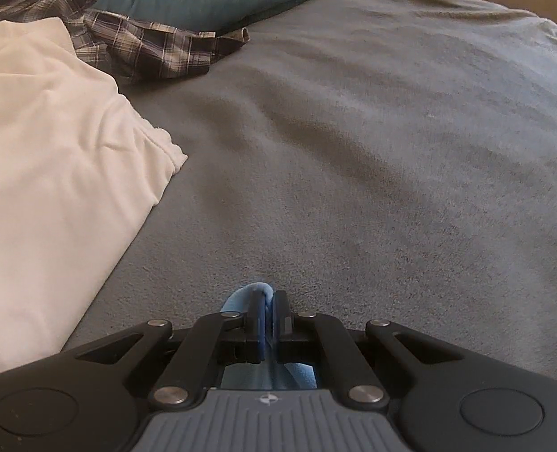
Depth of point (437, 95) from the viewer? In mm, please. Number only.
242
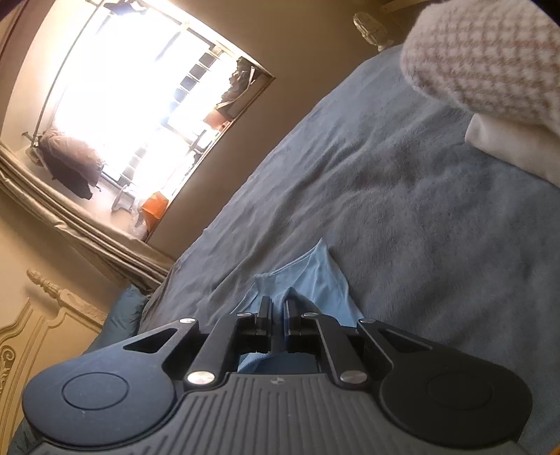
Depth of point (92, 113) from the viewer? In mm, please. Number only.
1743
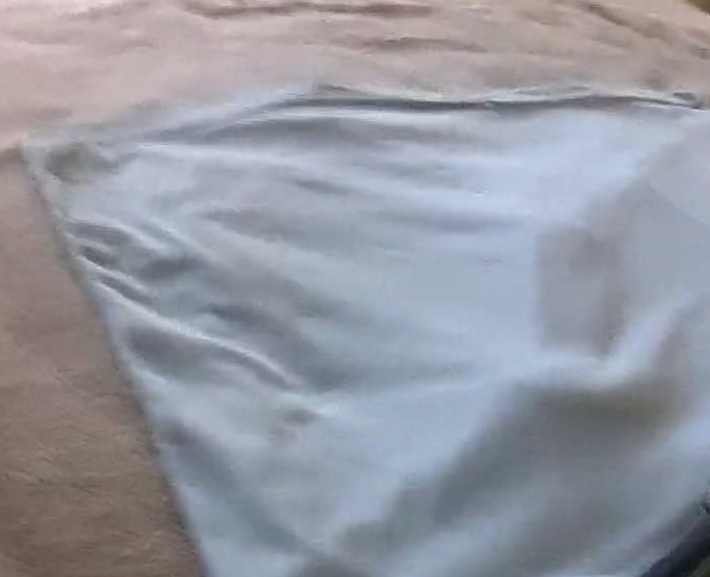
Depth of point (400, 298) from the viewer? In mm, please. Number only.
284
